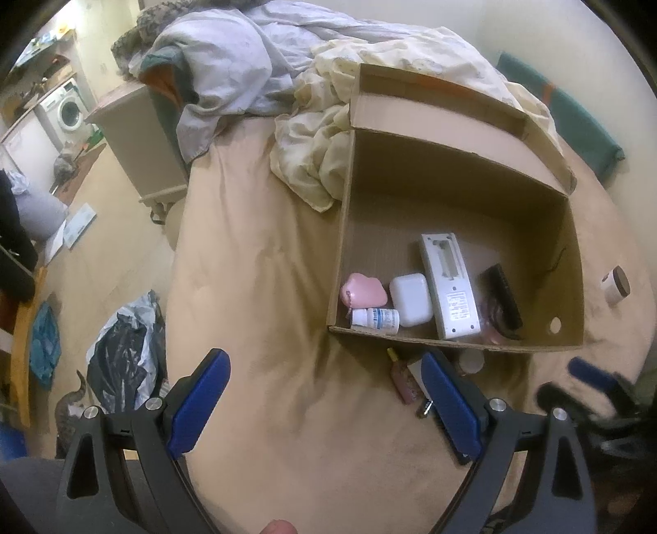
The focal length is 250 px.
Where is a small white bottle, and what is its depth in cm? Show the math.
Location: (373, 319)
Edge pixels: (351, 318), (399, 322)
Apparent size = √((399 − 351)² + (322 − 318)²) = 48 px
Real size ≈ 4.8 cm
Depth = focal length × real size ÷ apparent size = 250 × 4.8 ÷ 48 = 25.0 cm
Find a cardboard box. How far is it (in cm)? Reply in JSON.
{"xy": [443, 156], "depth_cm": 21.5}
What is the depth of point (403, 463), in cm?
19.3
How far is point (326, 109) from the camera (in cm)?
34.4
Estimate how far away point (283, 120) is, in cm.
37.1
